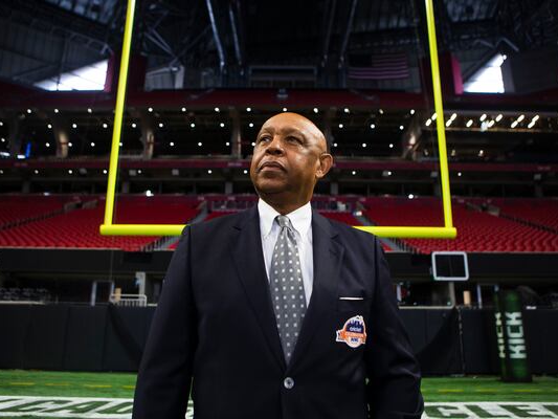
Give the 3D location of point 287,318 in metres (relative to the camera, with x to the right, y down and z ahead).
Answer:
(0.03, 0.38, 1.32)

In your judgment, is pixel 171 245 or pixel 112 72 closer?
pixel 171 245

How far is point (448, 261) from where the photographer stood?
4155mm

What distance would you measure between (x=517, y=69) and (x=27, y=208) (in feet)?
91.7

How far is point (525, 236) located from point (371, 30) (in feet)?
70.3

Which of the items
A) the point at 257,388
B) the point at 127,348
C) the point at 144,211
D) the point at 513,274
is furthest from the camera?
the point at 144,211

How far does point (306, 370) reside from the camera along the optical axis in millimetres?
1209

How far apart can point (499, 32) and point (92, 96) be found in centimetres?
2561

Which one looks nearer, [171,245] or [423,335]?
[423,335]

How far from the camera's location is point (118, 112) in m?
2.97

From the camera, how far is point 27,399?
162 inches

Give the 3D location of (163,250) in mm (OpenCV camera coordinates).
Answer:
(-3952, 1421, 12938)

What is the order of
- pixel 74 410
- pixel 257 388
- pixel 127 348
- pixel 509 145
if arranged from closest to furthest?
pixel 257 388, pixel 74 410, pixel 127 348, pixel 509 145

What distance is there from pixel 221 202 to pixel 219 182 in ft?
9.31

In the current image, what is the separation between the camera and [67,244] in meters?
13.4

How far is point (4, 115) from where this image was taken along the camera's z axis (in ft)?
67.8

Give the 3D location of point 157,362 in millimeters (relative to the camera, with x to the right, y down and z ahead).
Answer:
(-408, 515, 1266)

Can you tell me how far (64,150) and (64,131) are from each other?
1.11m

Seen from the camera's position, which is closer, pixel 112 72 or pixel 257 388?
pixel 257 388

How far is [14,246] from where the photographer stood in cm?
1307

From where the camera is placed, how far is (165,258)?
41.9 ft

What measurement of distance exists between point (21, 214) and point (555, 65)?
1159 inches

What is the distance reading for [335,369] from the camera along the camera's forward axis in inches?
49.6
